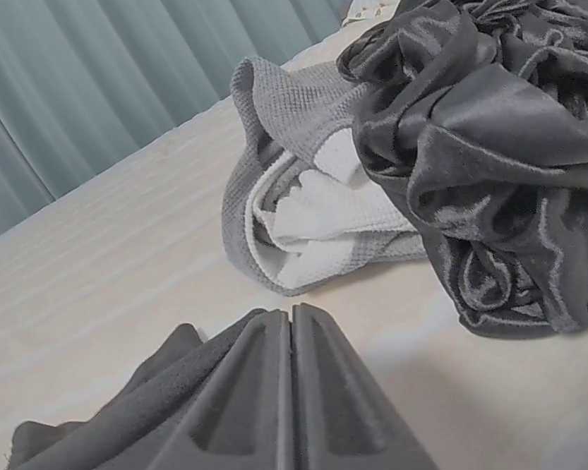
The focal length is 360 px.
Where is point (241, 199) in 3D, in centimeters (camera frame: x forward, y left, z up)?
(22.7, 3.3, 2.2)

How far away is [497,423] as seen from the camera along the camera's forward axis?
0.112 meters

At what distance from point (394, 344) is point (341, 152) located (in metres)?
0.088

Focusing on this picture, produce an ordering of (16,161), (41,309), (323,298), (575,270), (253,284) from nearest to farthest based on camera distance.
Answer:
(575,270) < (323,298) < (253,284) < (41,309) < (16,161)

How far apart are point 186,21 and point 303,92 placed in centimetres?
117.5

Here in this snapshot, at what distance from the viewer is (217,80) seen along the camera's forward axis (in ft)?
4.008

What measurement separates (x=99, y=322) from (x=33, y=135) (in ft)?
4.215

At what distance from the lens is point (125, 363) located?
23.0cm

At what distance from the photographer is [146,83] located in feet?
3.853

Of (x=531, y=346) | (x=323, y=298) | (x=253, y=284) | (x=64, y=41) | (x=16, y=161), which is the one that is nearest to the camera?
(x=531, y=346)

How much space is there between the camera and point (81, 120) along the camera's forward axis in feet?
3.878

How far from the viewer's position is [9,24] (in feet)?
3.120

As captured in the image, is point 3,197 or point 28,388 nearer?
point 28,388

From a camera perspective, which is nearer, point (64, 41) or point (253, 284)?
point (253, 284)

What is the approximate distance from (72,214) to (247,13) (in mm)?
921

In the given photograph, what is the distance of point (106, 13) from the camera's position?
1021 millimetres

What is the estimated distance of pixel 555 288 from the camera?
0.098m

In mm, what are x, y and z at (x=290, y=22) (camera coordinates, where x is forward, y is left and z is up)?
(1182, 9, 772)

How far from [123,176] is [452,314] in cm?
76.6

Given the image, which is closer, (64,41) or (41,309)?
(41,309)

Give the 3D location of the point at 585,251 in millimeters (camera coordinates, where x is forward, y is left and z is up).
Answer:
(99, -91, -11)

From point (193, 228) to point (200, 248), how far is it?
1.81 inches

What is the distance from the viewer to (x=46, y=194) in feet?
4.225
